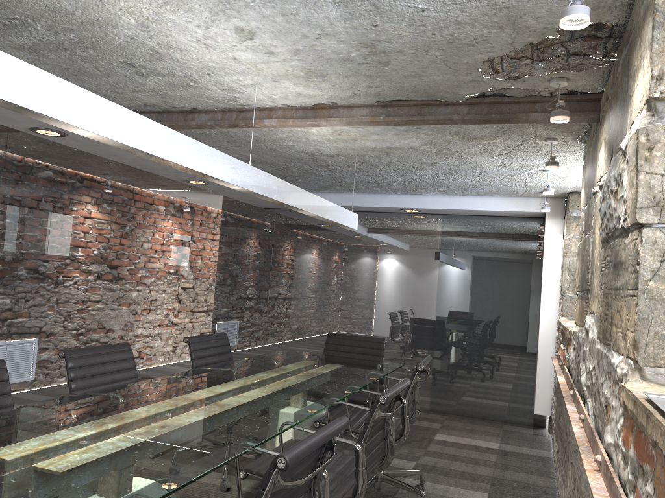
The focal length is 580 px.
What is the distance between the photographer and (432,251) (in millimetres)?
5958

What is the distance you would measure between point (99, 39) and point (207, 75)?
1.62 ft

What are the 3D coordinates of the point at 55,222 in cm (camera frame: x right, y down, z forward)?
(-215, -21, 447)

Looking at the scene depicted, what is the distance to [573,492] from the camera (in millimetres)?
2652

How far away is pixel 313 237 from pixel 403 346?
5.07 feet

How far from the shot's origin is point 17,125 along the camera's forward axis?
3.36 m

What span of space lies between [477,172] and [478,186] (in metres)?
0.59

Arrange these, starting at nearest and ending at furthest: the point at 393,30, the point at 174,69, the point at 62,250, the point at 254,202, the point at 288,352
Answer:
the point at 393,30 → the point at 174,69 → the point at 288,352 → the point at 62,250 → the point at 254,202

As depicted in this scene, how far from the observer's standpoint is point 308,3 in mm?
1883

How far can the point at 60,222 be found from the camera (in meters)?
4.51

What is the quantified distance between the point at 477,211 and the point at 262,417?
3830 millimetres

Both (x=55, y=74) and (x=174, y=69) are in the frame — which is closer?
(x=174, y=69)

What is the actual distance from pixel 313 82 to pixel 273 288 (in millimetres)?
4107

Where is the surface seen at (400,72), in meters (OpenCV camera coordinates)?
(0.29, -0.75, 2.43)

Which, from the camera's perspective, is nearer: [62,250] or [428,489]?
[428,489]

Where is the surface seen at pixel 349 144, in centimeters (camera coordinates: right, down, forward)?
(11, -69, 378)

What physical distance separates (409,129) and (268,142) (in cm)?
107

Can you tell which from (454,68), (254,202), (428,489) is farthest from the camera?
(254,202)

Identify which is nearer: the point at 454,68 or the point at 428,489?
the point at 454,68

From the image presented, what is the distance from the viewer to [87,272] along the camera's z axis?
15.8ft

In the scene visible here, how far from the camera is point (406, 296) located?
6.01 meters

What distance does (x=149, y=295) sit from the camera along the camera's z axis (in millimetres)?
5613

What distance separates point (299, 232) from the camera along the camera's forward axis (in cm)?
646
